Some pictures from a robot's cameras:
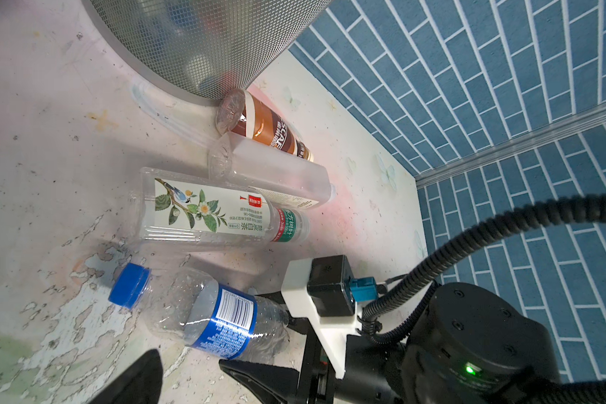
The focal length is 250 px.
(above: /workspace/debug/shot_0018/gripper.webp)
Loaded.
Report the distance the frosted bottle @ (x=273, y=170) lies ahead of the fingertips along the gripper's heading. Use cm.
23.3 cm

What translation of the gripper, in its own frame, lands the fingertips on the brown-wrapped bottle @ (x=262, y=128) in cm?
2.0 cm to the left, then 4.1 cm up, then 25.7 cm forward

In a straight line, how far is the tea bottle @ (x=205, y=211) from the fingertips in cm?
15.2 cm

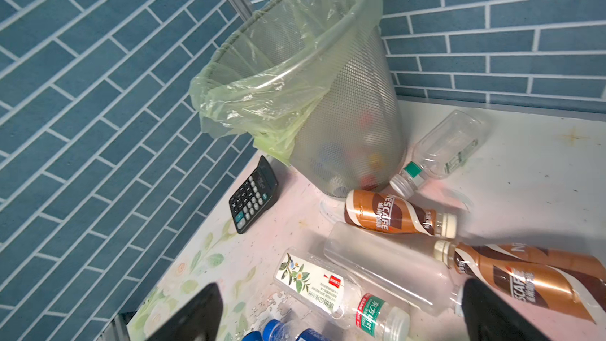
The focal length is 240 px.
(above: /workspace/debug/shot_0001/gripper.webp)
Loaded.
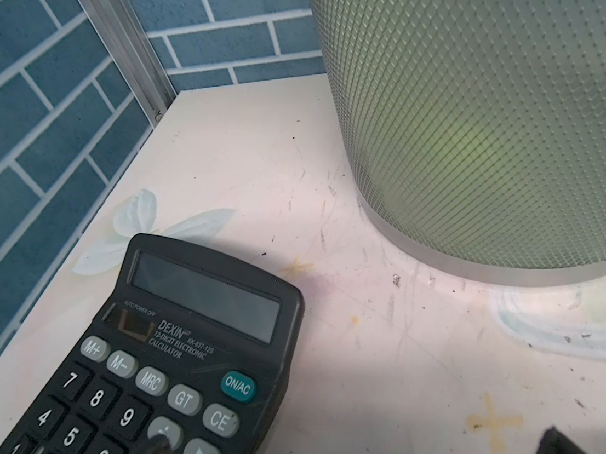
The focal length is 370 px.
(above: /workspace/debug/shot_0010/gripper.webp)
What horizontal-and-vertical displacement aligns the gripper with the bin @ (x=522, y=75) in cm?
5.8 cm to the right, then 7.7 cm up

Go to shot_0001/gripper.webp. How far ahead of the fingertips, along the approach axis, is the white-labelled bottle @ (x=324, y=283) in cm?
16.9 cm

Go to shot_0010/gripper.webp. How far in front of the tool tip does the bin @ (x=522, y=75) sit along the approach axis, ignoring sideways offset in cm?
6.9 cm

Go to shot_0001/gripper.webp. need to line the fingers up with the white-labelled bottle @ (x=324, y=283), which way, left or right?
Left

